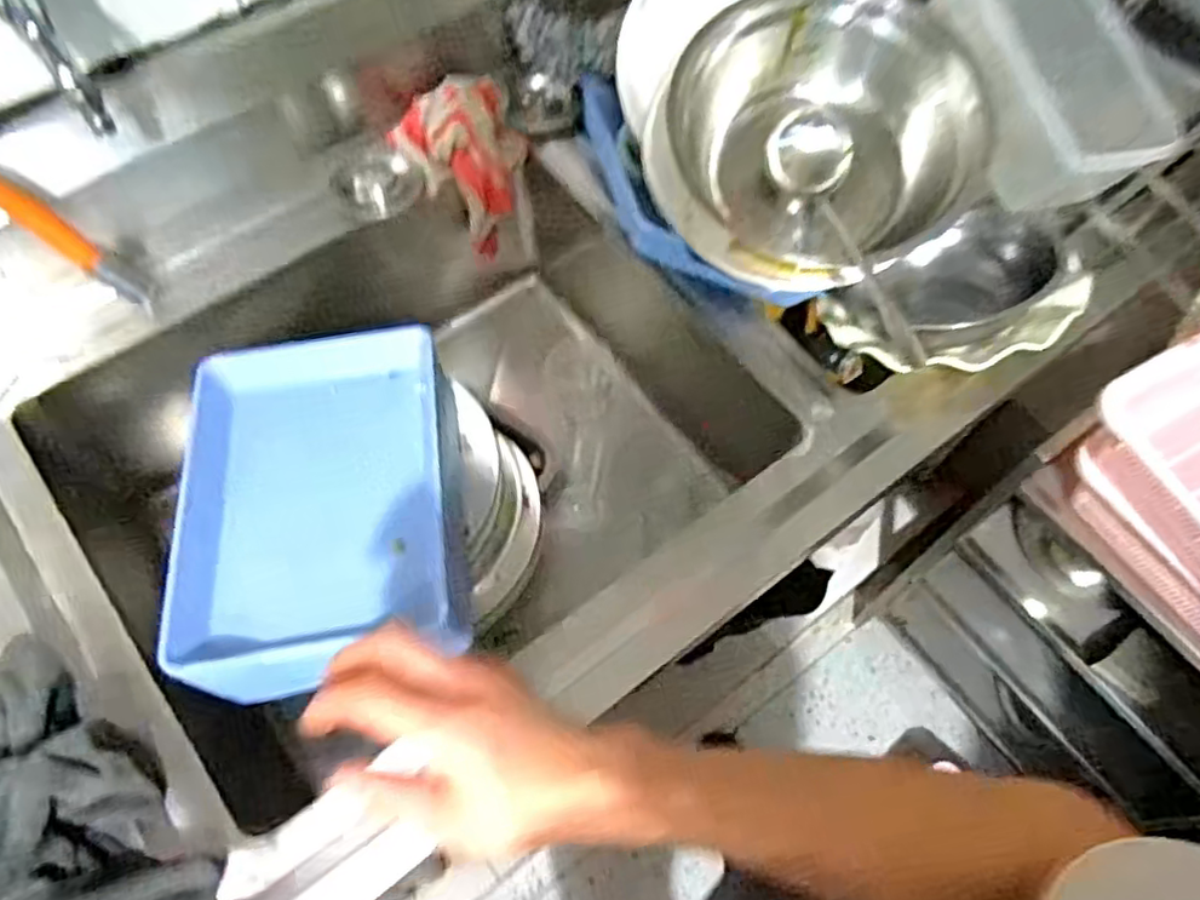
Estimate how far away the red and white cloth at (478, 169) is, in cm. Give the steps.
Edges: (418, 94), (515, 214)
Actual size ≈ 15.4 cm
Apparent size = sqrt((515 - 418)^2 + (214 - 94)^2) = 154 px
Focal length ≈ 750 px
Distance = focal length * actual size / apparent size = 750 * 15.4 / 154 = 75.0 cm
